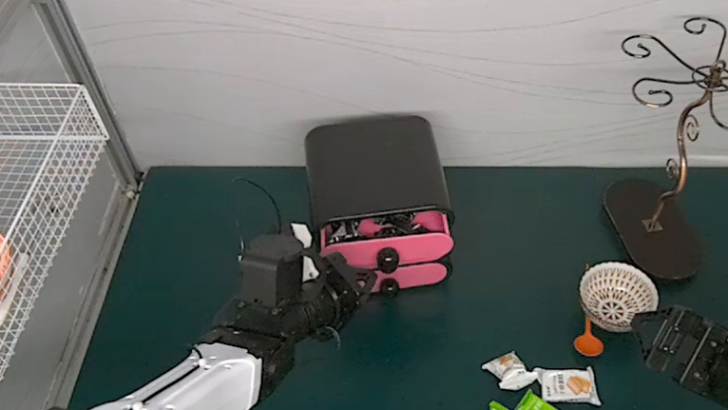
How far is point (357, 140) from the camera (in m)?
1.076
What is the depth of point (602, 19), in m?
1.070
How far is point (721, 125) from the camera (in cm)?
82.7
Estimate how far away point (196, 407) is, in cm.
55.1
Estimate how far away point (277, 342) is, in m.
0.701
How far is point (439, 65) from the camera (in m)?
1.124
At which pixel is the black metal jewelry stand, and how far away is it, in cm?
(666, 250), 111.0 cm
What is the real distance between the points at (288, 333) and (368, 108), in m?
0.534
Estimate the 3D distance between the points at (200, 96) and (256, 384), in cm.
67.0
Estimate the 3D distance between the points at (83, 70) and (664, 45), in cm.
86.8
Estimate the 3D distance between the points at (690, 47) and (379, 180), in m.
0.469
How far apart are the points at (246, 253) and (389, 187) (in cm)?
34.0
